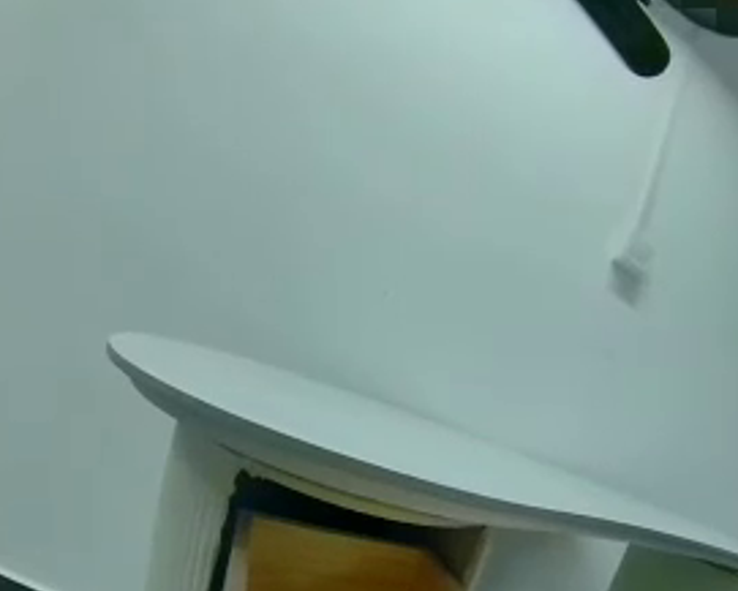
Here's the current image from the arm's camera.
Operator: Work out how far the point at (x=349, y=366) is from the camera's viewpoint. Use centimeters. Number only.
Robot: 83.9
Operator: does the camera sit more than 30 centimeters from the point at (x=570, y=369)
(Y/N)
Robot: Y.
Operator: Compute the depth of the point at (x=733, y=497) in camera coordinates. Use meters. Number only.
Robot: 0.847
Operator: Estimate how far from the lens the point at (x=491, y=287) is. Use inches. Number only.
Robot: 35.0
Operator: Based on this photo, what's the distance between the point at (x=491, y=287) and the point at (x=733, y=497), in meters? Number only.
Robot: 1.058
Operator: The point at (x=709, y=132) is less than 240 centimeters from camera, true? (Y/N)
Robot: Y.
